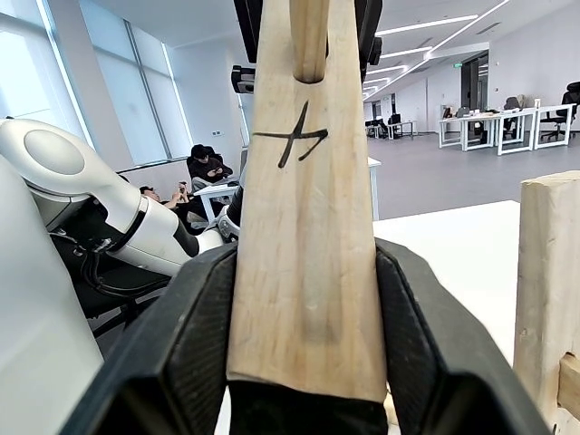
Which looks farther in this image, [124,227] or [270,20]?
[124,227]

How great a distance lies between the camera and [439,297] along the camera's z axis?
0.198ft

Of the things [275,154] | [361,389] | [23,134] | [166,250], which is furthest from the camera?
[166,250]

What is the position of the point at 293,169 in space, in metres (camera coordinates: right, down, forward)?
(-0.003, -0.020, 0.089)

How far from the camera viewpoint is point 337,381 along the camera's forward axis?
6.9 cm

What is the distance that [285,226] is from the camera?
0.276ft

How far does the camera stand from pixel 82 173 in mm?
272

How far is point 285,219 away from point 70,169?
11.29 inches

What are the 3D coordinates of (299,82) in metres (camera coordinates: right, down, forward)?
(-0.001, -0.053, 0.099)

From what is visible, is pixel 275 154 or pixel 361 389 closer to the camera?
pixel 361 389

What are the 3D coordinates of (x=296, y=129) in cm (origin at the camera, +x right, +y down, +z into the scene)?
(-0.2, -3.5, 9.4)

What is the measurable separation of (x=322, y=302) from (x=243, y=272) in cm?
2.4

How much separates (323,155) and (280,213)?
0.079ft

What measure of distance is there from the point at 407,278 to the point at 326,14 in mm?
82

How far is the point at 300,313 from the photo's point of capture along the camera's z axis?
7.6 centimetres

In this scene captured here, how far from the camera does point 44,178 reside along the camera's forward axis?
0.25 m

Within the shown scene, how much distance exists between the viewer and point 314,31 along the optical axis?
0.284ft

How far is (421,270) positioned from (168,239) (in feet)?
1.03

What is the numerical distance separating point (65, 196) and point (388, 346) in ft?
1.06

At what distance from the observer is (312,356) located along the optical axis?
0.235ft

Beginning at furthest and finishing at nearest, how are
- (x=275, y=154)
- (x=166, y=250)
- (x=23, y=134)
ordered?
(x=166, y=250), (x=23, y=134), (x=275, y=154)

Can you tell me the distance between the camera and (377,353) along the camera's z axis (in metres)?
0.07

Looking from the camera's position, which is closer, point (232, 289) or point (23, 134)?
point (232, 289)
